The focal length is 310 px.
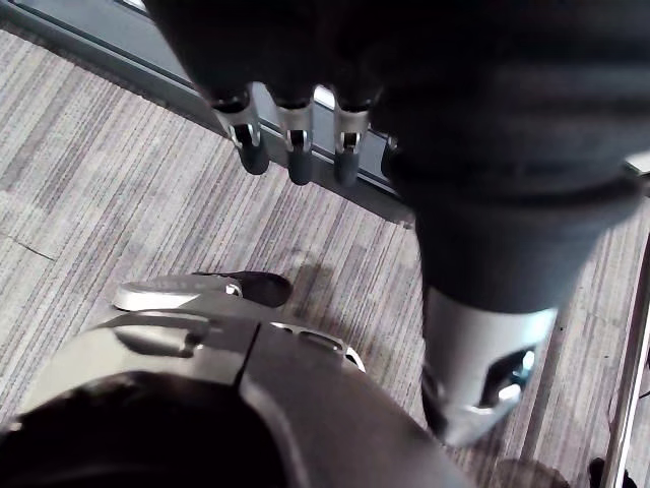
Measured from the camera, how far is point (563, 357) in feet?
2.171

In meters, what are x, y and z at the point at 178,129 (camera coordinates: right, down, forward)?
(-0.292, -0.233, 0.579)

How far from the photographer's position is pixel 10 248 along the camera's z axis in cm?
50.4

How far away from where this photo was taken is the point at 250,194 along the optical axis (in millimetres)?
588

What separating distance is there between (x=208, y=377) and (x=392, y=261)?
54.3cm

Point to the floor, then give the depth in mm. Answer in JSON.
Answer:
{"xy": [101, 203], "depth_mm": 539}

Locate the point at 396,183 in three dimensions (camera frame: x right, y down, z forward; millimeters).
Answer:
(15, -16, 72)

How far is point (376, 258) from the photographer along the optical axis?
61.7 cm

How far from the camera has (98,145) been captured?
21.63 inches

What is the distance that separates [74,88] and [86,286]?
35.8 centimetres

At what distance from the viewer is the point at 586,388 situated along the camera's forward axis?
0.662 m

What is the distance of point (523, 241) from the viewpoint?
61 mm

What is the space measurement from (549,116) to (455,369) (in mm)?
67

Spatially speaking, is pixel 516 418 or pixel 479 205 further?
pixel 516 418

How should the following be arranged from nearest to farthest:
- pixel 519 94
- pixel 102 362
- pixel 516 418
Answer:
pixel 519 94 < pixel 102 362 < pixel 516 418

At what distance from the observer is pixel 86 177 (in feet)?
1.771

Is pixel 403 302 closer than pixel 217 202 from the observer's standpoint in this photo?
No

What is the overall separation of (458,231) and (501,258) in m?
0.011
